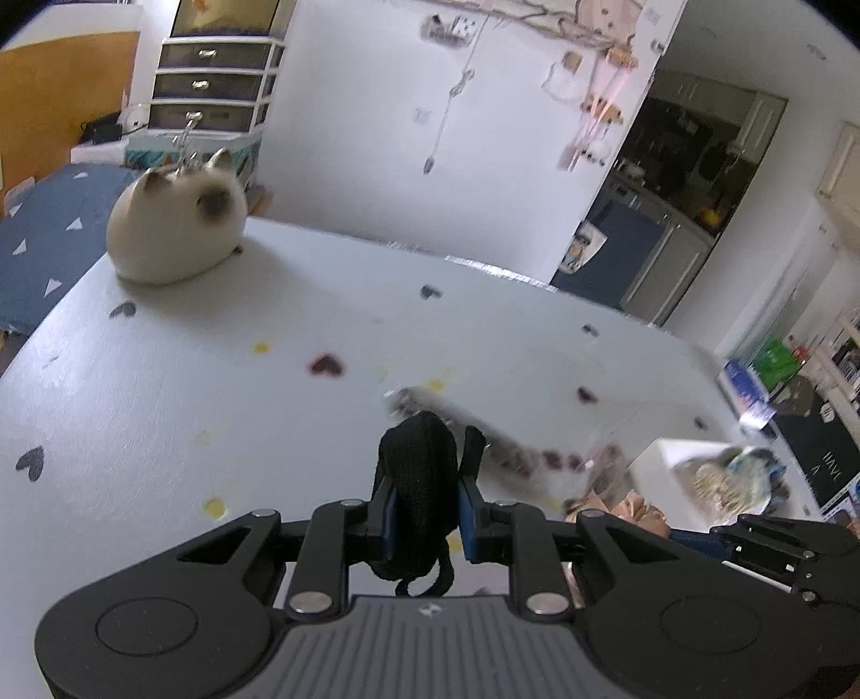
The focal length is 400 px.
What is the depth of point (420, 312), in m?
0.449
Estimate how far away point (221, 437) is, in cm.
25.8
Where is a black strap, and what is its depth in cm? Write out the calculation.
Position in the image: (419, 450)
Edge pixels: (413, 580), (418, 413)
Size in pixels = √((418 - 413)² + (580 - 413)²) = 167 px
Actual size ≈ 5.9 cm
Depth = focal length × actual size / size in pixels = 400 × 5.9 / 167 = 14.1 cm
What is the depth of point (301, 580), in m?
0.067
